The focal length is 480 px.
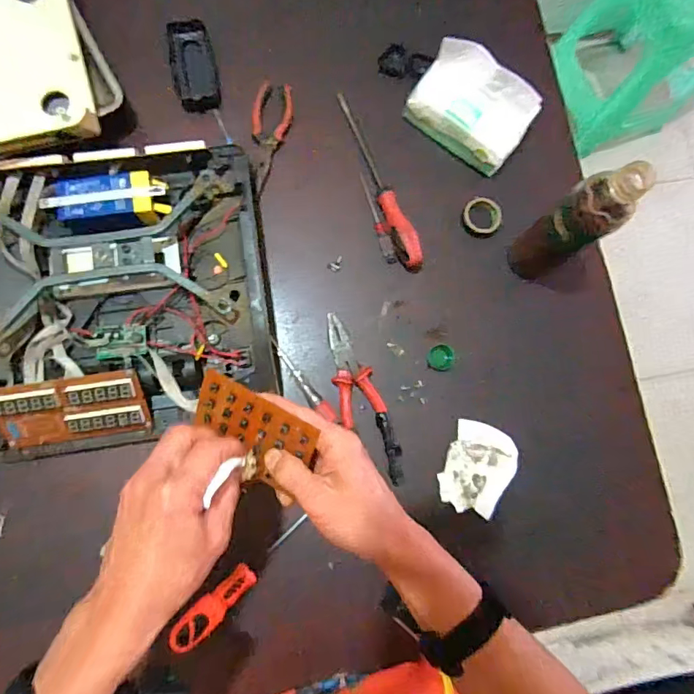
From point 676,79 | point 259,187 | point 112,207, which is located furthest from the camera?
point 676,79

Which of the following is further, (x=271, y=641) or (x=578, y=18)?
(x=578, y=18)

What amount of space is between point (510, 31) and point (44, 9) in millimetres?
595

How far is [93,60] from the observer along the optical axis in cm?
57.3

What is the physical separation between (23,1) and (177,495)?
0.641m

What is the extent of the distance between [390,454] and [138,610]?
0.326m

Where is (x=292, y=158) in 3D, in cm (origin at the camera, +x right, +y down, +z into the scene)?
(-6.9, -23.9, 61.1)

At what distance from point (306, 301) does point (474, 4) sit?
477mm

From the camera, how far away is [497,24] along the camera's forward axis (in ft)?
2.167

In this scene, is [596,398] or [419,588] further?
[596,398]

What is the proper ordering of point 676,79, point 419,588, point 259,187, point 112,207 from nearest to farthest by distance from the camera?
1. point 419,588
2. point 112,207
3. point 259,187
4. point 676,79

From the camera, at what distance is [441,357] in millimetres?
590

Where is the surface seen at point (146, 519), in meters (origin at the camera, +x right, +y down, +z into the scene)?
(-0.131, 0.113, 0.315)

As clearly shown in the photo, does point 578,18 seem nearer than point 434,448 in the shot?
No

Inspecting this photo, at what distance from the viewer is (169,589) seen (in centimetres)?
30.9

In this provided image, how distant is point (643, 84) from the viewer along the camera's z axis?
4.322 ft

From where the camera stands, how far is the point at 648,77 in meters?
1.304

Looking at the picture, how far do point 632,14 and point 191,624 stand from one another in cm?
166.6

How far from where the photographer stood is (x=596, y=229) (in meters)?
0.466

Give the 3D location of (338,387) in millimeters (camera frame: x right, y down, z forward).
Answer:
(-10, 48, 568)

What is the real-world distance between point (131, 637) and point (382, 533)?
17.2 centimetres

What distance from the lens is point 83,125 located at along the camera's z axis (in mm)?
514

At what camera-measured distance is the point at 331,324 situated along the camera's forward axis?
57.3cm
